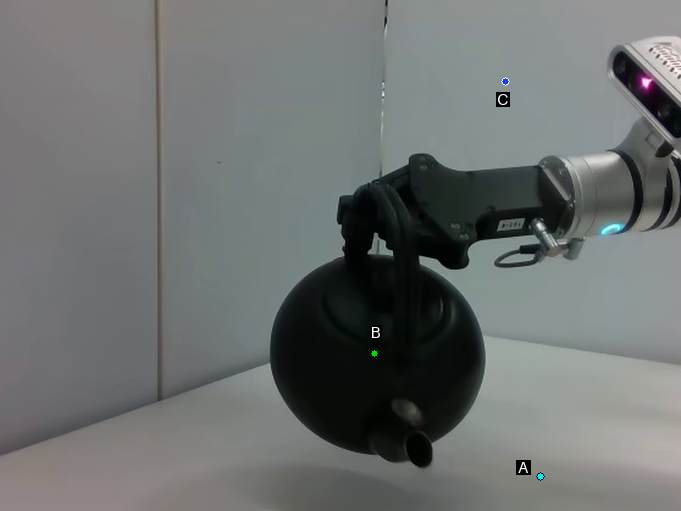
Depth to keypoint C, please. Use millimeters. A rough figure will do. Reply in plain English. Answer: Keypoint C lies at roughly 891 millimetres from the camera.
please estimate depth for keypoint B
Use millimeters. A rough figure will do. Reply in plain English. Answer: The picture puts keypoint B at a depth of 392 millimetres.
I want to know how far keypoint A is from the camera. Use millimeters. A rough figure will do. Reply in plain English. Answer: Relative to the camera, keypoint A sits at a depth of 510 millimetres.
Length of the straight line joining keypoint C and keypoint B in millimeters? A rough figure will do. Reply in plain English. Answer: A straight line from keypoint C to keypoint B would be 589 millimetres long.
